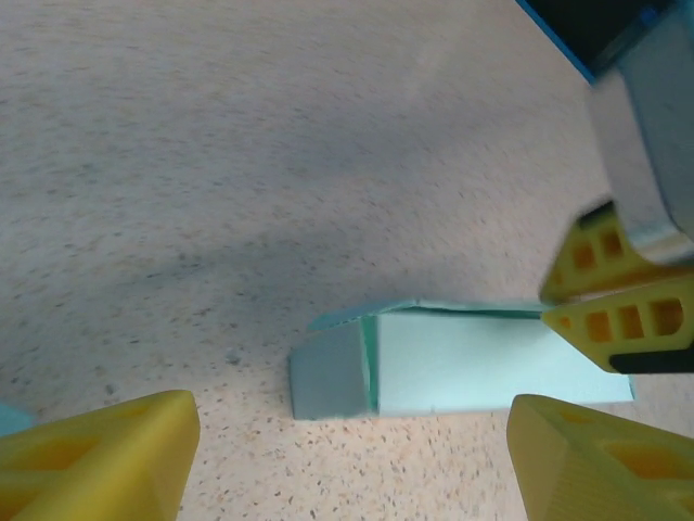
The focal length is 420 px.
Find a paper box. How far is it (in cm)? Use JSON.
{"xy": [406, 357], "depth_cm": 16.4}
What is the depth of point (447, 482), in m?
0.259
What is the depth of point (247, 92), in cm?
34.9
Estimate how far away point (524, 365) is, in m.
0.184
